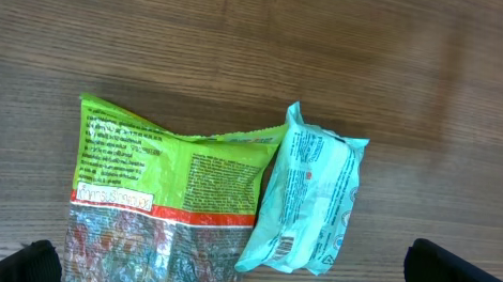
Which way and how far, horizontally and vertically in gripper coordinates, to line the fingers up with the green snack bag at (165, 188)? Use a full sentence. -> It's 5 cm left and 6 cm down in the gripper's frame.
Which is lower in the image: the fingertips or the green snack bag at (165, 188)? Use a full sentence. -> In the image, the fingertips appear lower than the green snack bag at (165, 188).
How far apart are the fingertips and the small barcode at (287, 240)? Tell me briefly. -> That's about 16 cm.
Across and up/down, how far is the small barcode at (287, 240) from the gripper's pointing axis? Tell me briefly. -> It's 4 cm right and 10 cm down.
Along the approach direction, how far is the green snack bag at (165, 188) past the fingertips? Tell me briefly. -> Around 12 cm forward.
